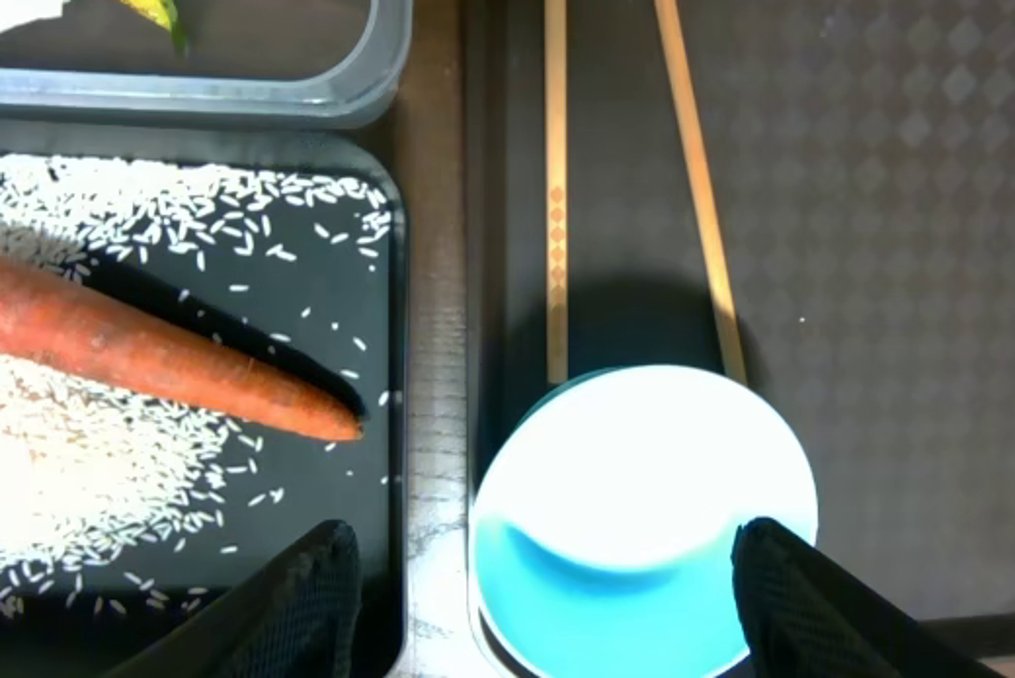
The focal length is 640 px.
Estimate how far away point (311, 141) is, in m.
0.220
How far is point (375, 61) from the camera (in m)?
0.130
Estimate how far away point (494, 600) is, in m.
0.214
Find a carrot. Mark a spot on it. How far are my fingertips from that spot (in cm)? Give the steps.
Where the fingertips would meet: pixel (543, 552), depth: about 9.5 cm
Carrot: pixel (40, 317), depth: about 19.1 cm
Ahead = object depth - fingertip depth = 19.1 - 9.5 = 9.6 cm
Right of the fingertips: about -15.5 cm
Down from the fingertips: about -3.7 cm
Total distance = sqrt(ahead^2 + right^2 + down^2) = sqrt(9.6^2 + (-15.5)^2 + (-3.7)^2) = 18.6 cm
